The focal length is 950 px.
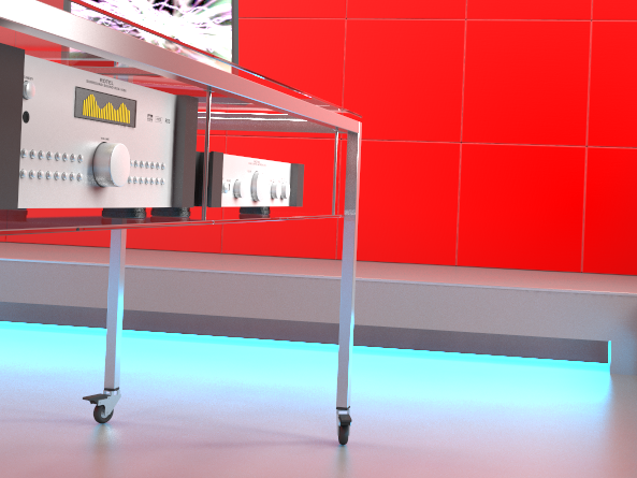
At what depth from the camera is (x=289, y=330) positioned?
3.39 metres

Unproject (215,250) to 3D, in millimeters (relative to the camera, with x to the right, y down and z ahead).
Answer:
(-432, 48, 4094)

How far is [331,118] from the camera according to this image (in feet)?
5.81

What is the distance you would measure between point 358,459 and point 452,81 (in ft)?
7.29

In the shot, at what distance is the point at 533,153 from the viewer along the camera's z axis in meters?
3.72

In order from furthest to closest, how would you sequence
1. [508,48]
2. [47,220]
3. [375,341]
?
[508,48] > [375,341] > [47,220]

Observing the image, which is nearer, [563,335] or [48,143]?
[48,143]

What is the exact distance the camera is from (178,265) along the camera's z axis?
11.1 feet

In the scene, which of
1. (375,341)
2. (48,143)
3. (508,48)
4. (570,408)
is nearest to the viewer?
(48,143)

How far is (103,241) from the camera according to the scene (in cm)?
423

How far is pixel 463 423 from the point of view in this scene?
222 cm

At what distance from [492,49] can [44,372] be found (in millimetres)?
2099

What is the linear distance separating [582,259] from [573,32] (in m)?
0.90

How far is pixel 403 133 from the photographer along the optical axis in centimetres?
386

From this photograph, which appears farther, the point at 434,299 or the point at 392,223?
the point at 392,223

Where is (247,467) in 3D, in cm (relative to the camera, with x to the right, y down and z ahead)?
(-13, 43, 184)

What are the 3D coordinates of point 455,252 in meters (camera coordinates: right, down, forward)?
(0.55, 0.06, 3.82)

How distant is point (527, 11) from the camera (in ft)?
12.2

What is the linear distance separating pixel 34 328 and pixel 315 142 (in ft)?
4.26

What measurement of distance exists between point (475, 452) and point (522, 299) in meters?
1.08

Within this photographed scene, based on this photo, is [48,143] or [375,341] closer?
[48,143]

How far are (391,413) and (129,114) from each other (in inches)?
55.1

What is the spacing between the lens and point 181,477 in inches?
69.8
